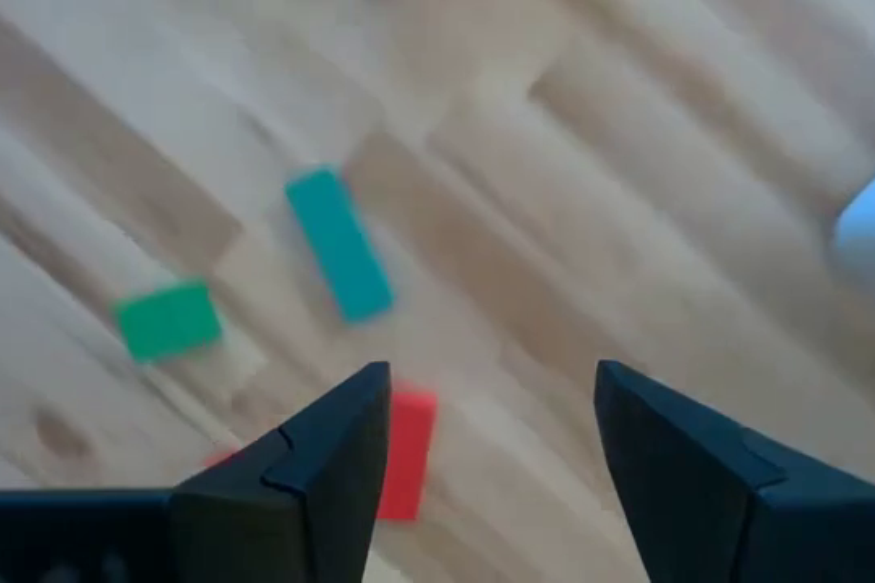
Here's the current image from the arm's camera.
Nudge the red block at pixel x=412, y=413 a little rightward in the picture: are the green cube at pixel x=167, y=318 and the red block at pixel x=412, y=413 then closer together or further apart?
Answer:
further apart
If I want to set a napkin beside the red block at pixel x=412, y=413 on the side away from the green cube at pixel x=167, y=318, which side of the red block at pixel x=412, y=413 is that in the image, left or right?
Answer:
right
